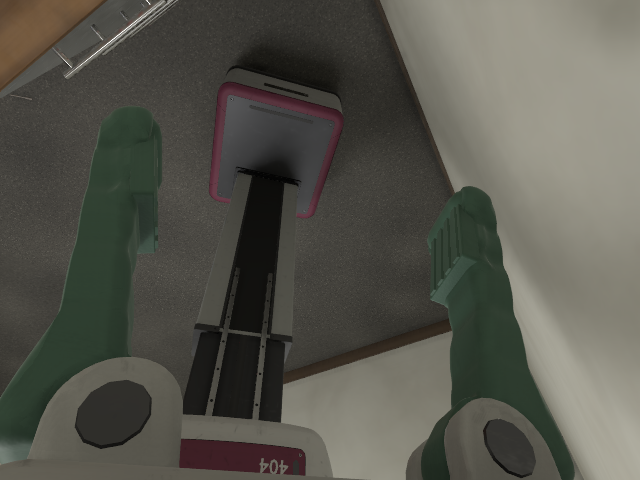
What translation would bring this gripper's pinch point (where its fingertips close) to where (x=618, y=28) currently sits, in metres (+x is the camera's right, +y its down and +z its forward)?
(0.124, -0.065, 0.015)

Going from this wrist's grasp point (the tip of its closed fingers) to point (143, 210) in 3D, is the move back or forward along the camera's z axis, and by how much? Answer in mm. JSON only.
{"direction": "back", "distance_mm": 41}

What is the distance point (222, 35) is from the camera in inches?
46.32

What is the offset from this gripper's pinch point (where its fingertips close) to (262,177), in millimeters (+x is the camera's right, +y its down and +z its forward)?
(-188, -187, 1089)

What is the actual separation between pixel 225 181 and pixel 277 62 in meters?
0.435

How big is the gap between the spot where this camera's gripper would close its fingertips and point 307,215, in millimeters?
1224

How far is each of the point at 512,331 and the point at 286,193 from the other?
1.129 meters

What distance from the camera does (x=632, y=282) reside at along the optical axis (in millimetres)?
240

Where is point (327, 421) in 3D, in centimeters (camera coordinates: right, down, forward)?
(4.4, 106.1, 214.9)

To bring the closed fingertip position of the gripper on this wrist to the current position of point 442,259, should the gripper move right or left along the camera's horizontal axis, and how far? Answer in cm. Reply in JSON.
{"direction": "right", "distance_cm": 4.4}

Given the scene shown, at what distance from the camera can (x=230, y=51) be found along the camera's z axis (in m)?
1.208

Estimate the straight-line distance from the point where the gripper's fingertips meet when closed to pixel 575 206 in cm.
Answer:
24.5

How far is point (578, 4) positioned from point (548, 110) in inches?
3.67

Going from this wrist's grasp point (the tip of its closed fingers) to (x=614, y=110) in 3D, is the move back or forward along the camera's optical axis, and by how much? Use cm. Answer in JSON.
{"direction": "forward", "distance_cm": 4.2}

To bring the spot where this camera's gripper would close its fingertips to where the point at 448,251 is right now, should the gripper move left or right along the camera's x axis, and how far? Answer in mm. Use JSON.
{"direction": "right", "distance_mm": 45}

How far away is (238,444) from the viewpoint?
0.448 m

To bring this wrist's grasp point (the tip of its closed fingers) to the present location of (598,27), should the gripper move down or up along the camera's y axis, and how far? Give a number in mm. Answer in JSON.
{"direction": "up", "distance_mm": 72}

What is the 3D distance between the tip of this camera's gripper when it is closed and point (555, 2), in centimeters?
16.5

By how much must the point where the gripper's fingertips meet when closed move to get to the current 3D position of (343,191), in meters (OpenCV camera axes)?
(0.104, -0.187, 1.443)

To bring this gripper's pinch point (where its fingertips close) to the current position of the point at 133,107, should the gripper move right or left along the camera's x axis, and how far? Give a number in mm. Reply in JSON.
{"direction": "left", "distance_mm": 51}
